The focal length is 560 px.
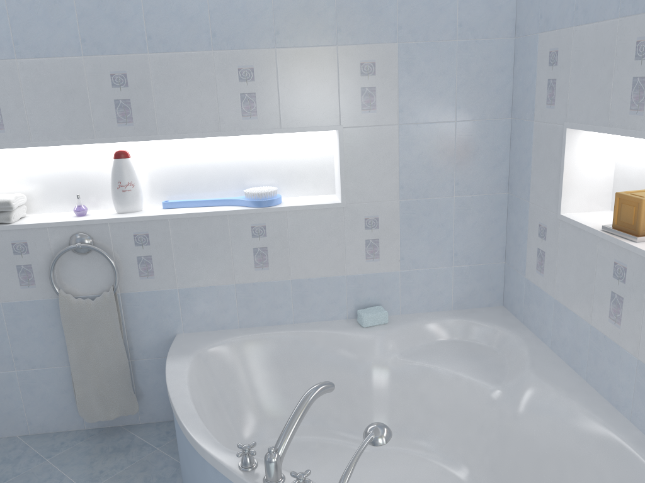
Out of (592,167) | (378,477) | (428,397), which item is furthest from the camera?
(428,397)

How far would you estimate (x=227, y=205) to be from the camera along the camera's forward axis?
8.24 ft

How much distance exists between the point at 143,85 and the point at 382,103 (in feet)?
3.22

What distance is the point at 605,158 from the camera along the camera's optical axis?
2043mm

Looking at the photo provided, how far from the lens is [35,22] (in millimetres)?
2153

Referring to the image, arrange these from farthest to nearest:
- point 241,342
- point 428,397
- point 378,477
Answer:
point 241,342 > point 428,397 > point 378,477

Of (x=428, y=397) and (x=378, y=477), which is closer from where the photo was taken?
(x=378, y=477)

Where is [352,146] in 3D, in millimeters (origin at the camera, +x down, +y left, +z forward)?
(-409, -129, 2409)

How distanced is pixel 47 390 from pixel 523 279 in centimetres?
221

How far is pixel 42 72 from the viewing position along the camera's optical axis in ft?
7.23

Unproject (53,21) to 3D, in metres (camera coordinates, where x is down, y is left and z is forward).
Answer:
(-0.85, 1.04, 2.16)

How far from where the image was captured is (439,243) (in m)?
2.57

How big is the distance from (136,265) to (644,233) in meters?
1.95

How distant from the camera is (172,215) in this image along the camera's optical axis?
2403 millimetres

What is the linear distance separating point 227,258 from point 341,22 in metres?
1.11

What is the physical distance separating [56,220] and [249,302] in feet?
2.95

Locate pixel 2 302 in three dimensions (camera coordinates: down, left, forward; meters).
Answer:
(0.26, 1.40, 2.43)

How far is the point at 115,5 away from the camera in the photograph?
2167mm

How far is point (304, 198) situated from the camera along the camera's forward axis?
2.60 m

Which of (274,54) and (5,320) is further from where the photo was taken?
(5,320)

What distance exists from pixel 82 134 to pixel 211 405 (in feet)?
4.04

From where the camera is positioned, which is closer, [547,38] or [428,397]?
[547,38]

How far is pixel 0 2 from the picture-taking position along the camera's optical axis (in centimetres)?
212
